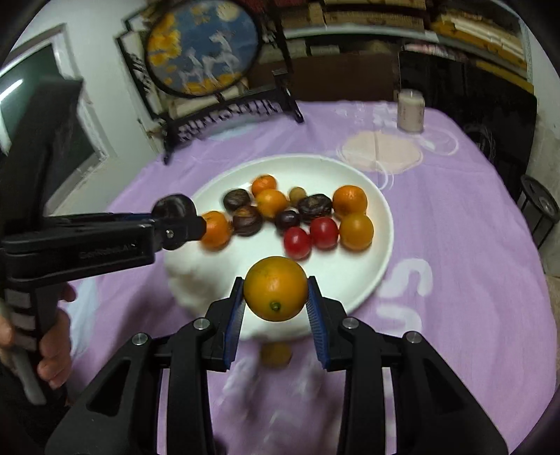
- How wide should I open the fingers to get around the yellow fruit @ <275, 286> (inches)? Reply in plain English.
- The estimated width of the yellow fruit @ <275, 286> is 1.3in.
